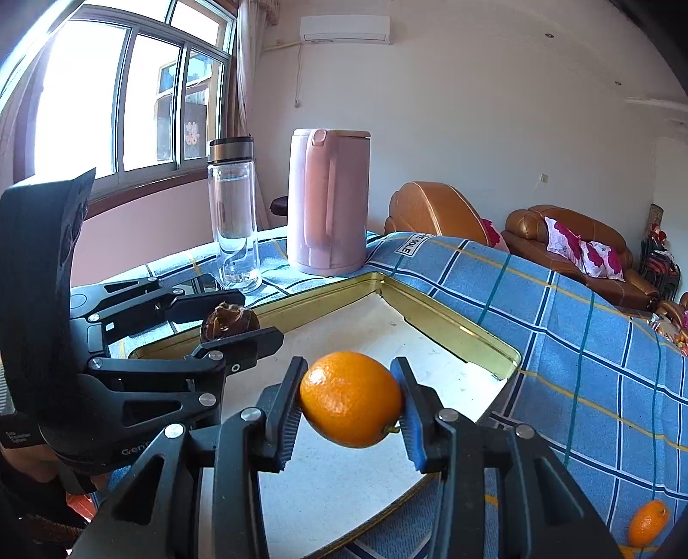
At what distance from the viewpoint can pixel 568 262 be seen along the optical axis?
1.585m

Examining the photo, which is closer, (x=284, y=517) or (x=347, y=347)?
(x=284, y=517)

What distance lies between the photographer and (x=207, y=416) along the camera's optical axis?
0.084 m

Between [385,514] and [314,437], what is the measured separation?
0.089m

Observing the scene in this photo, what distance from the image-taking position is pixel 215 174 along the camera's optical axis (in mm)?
282

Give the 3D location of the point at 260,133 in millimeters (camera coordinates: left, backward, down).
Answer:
(825, -2070, -1540)

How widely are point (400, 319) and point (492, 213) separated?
2532 mm

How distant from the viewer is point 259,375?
0.218 m

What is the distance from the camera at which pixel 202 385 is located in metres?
0.099

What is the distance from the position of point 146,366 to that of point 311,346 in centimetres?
17.9

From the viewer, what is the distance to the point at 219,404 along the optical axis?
0.301 feet

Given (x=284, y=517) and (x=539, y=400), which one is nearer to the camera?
(x=284, y=517)

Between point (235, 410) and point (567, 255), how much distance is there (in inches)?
96.68

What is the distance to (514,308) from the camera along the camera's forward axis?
1.006ft

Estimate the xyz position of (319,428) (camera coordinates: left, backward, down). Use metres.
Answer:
(0.010, -0.084, 0.047)

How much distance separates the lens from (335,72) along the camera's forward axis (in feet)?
5.697

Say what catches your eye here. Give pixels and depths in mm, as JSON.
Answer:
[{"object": "mangosteen", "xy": [230, 320], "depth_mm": 142}]
